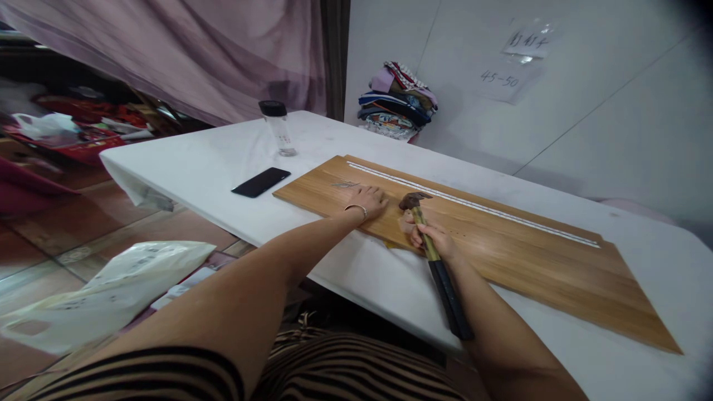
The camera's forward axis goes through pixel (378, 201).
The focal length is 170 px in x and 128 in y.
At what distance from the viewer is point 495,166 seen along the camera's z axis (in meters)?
1.188

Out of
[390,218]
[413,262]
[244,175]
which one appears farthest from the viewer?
[244,175]

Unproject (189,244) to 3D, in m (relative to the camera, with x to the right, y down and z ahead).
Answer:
(-0.561, 0.170, 0.513)

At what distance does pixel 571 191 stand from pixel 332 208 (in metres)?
1.591

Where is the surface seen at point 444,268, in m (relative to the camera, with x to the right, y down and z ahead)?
(0.123, 0.163, 0.318)

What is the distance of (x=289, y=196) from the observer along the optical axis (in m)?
0.444

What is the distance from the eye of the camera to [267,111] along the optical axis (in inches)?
19.00

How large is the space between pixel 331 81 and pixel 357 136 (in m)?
1.331

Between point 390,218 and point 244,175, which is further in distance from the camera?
point 244,175

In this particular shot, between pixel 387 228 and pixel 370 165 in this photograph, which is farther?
pixel 370 165

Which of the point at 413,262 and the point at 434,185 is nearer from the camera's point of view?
the point at 413,262

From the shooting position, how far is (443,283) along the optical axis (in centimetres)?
30.4

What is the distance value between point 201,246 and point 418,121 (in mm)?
1240

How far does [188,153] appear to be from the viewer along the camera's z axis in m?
0.573

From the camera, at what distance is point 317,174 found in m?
0.535

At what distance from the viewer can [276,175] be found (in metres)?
0.537

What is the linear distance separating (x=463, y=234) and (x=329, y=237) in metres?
0.335

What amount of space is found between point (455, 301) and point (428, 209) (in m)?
0.277

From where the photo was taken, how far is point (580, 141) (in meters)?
0.993

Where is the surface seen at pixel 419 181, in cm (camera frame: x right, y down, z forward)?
(14.0, -8.8, 58.2)

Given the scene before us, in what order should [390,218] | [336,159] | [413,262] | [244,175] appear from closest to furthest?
[413,262] → [390,218] → [244,175] → [336,159]

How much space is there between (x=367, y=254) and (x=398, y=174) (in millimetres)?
364

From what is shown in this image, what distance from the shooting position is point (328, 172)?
55.2 centimetres
